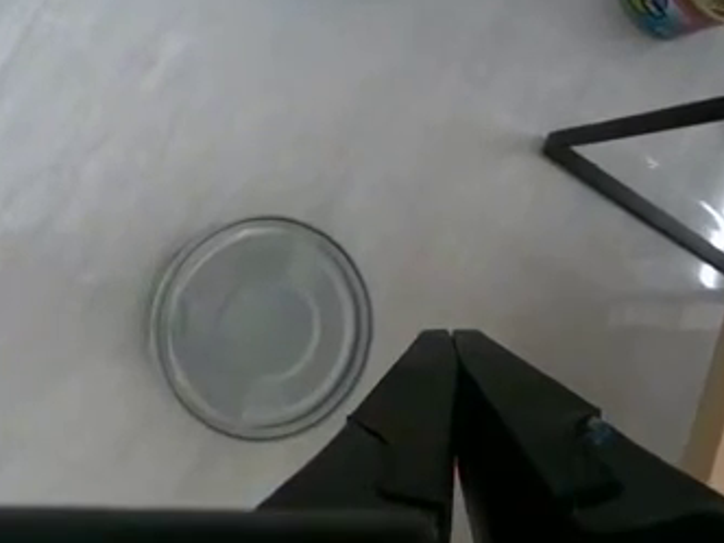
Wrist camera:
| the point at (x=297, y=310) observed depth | 27.7 cm |
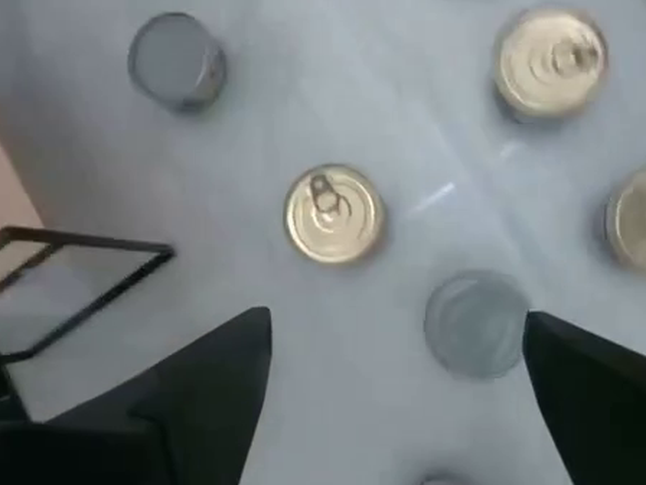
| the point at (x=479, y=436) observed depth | 39.3 cm |
